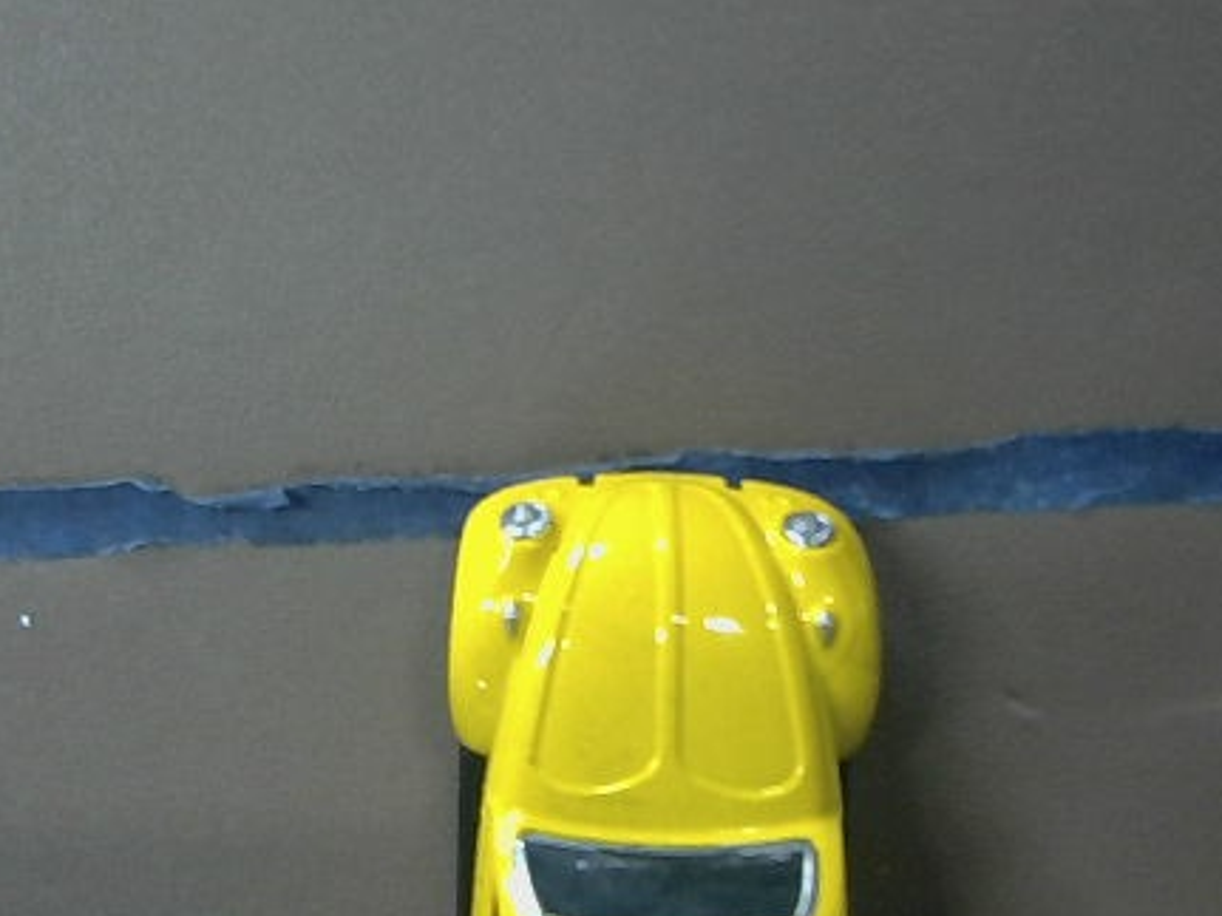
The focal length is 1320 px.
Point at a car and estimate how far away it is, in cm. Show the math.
Pixel: (664, 645)
Endpoints: (455, 731), (866, 731)
Size in pixels = 866 − 455 = 411 px
True size ≈ 4.2 cm
Distance = focal length × true size / size in pixels = 1320 × 4.2 / 411 = 13.5 cm
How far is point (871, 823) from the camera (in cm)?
16.1
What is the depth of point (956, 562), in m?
0.16
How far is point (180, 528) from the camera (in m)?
0.17
